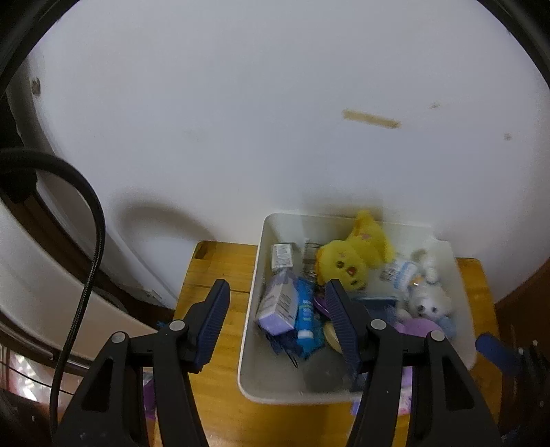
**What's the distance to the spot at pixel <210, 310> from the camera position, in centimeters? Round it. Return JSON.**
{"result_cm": 9}

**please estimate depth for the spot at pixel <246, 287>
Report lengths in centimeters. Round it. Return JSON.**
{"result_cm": 30}

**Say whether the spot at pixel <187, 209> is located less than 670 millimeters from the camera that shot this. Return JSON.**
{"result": true}

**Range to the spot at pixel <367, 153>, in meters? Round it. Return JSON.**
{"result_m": 0.20}

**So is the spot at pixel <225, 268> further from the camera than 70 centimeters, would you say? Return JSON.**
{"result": false}

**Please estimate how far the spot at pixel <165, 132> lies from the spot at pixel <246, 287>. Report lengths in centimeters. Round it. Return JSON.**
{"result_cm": 24}

